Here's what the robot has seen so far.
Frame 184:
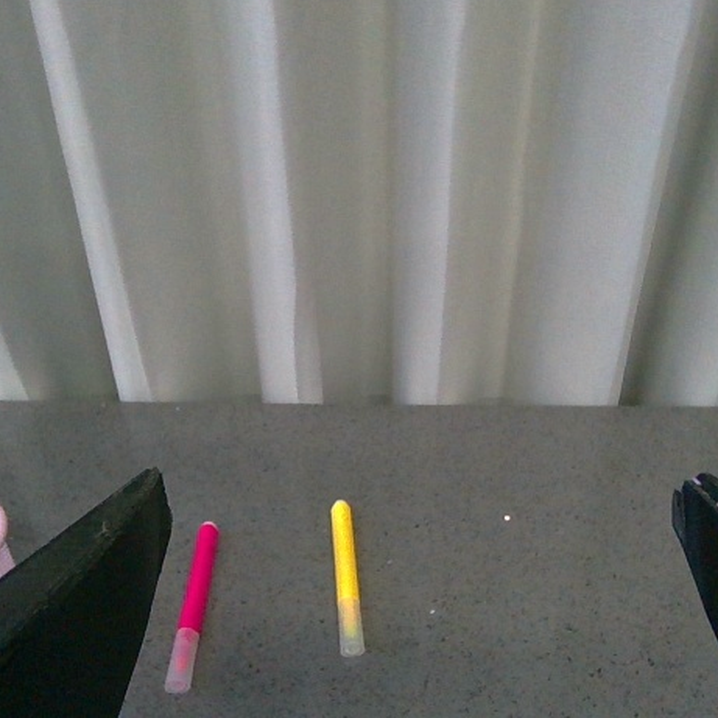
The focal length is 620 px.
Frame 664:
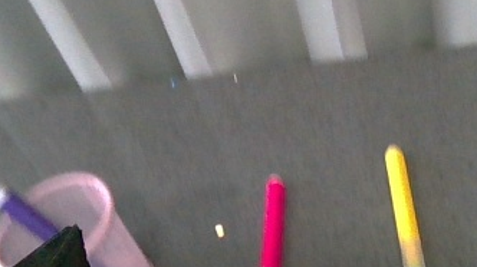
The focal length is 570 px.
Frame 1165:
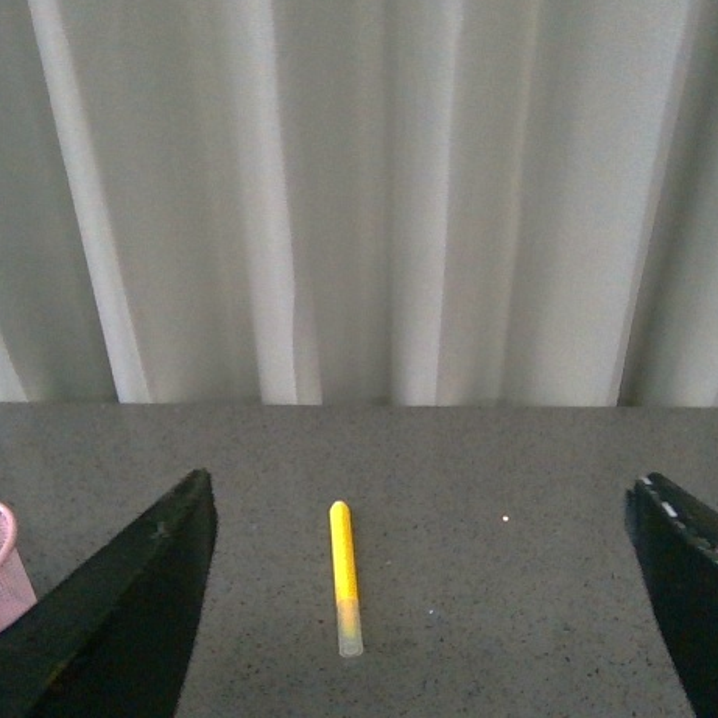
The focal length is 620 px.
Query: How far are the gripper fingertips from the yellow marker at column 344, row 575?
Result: The yellow marker at column 344, row 575 lies roughly 0.360 metres from the fingertips.
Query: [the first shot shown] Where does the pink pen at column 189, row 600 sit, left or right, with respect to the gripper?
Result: Relative to my fingers, the pink pen at column 189, row 600 is on my left.
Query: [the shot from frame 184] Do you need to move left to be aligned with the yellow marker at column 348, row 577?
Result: yes
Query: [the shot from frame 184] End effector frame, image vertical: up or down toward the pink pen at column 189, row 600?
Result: To face the pink pen at column 189, row 600 head-on, the arm should shift in its camera frame down.
